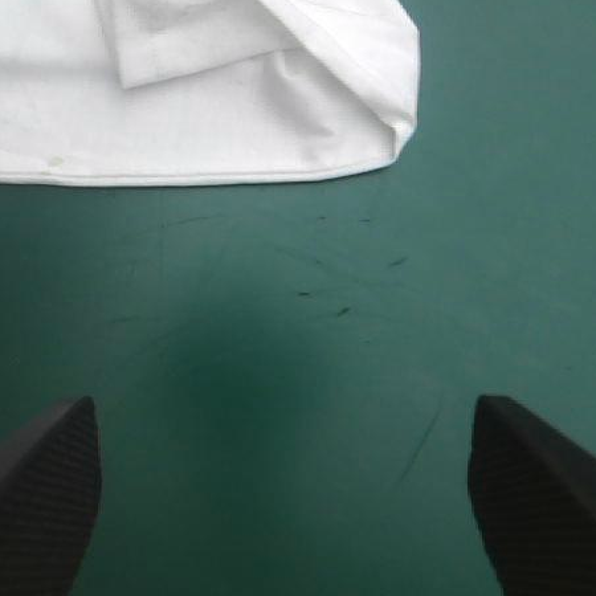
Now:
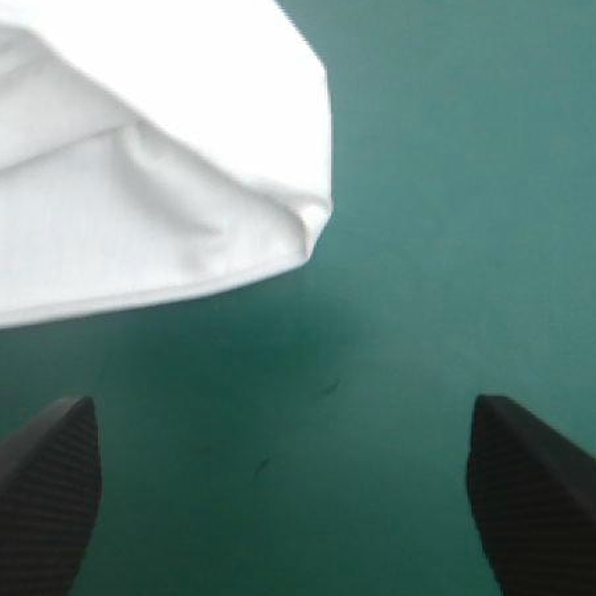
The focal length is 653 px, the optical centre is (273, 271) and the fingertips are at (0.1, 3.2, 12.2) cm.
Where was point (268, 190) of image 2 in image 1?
[373, 103]
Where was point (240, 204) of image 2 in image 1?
[350, 116]
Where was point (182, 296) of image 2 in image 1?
[300, 178]
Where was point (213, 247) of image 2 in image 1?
[326, 145]
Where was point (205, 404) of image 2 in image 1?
[306, 259]
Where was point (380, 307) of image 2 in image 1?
[443, 207]
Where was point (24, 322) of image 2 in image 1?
[187, 183]
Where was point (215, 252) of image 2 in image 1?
[327, 149]
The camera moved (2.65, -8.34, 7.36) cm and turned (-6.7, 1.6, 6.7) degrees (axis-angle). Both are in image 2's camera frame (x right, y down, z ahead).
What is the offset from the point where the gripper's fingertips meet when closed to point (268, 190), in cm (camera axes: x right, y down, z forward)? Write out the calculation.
Same point in image 1: (373, 103)
Lens distortion: small
Without the rotation = (373, 103) rotated by (6.7, -1.6, -6.7) degrees = (332, 10)
Disparity in y = 10 - 190 = -180 px
Pixels from centre = 10 - 271 = -261 px
Depth = (focal length * move down - pixels from centre * move ahead) / disparity = (653 * (-8.34) - (-261) * 7.36) / (-180) = (-5446.02 - (-1920.96)) / (-180) = -3525.06 / (-180) = 19.6 cm
Right of the camera = (x - centre x) * depth / focal length = (268 - 273) * 19.6 / 653 = -0.2 cm
Down from the camera = (y - centre y) * depth / focal length = (190 - 271) * 19.6 / 653 = -2.4 cm
From the fingertips = (right, down, depth) - fingertips = (-0.2, -2.4, 19.6) - (0.1, 3.2, 12.2) = (-0.3, -5.6, 7.4) cm
Is that point where the fingertips would close? no
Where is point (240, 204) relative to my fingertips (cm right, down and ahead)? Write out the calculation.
Same point in image 1: (350, 116)
Lens distortion: small
Without the rotation = (350, 116) rotated by (6.7, -1.6, -6.7) degrees = (310, 26)
Disparity in y = 26 - 204 = -178 px
Pixels from centre = 26 - 271 = -245 px
Depth = (focal length * move down - pixels from centre * move ahead) / disparity = (653 * (-8.34) - (-245) * 7.36) / (-178) = (-5446.02 - (-1803.2)) / (-178) = -3642.82 / (-178) = 20.5 cm
Right of the camera = (x - centre x) * depth / focal length = (240 - 273) * 20.5 / 653 = -1.0 cm
Down from the camera = (y - centre y) * depth / focal length = (204 - 271) * 20.5 / 653 = -2.1 cm
From the fingertips = (right, down, depth) - fingertips = (-1.0, -2.1, 20.5) - (0.1, 3.2, 12.2) = (-1.1, -5.3, 8.3) cm
Is that point where the fingertips would close? no
